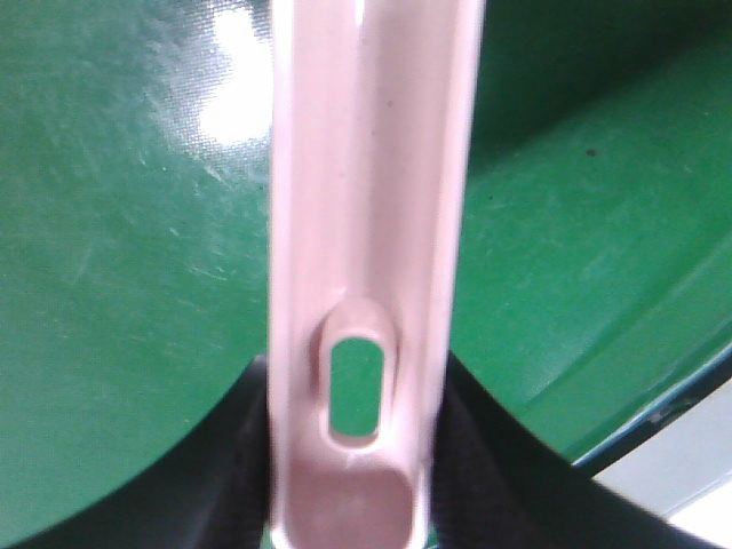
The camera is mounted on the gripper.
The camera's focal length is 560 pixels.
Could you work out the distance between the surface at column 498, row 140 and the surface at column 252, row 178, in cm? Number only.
7.9

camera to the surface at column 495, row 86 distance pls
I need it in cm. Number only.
16.0

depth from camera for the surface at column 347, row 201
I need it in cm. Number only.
11.5

